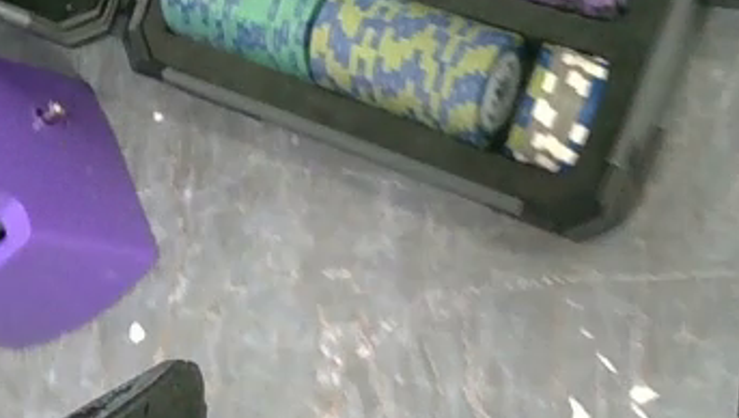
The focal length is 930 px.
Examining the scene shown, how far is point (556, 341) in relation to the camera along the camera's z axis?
0.341m

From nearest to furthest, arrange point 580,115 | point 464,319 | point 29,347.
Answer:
point 580,115 → point 464,319 → point 29,347

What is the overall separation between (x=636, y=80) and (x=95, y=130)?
0.256 meters

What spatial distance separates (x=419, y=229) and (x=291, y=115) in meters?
0.069

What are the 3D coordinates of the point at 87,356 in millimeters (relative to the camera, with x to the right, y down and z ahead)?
(-127, 68, 437)

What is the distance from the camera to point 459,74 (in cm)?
30.1

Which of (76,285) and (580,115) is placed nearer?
(580,115)

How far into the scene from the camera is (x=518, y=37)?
306 mm

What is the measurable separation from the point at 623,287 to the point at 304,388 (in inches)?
5.41

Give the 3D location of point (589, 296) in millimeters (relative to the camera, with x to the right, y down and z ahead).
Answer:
(82, 32, 338)

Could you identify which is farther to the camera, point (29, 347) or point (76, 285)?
point (29, 347)

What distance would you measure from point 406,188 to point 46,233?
5.57 inches

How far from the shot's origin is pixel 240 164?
415 millimetres

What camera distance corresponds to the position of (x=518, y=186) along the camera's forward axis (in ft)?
0.994

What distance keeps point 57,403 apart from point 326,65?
0.720 feet

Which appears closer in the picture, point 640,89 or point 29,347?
point 640,89

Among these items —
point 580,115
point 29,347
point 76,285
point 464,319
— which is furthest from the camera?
point 29,347

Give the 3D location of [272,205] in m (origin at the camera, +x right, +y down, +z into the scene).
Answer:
(-0.040, -0.001, 0.405)

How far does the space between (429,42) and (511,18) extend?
0.029 m

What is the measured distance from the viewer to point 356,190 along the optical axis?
15.27 inches

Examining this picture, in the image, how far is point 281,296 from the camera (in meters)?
0.396

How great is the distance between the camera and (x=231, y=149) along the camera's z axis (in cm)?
41.8

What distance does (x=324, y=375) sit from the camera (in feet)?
1.251
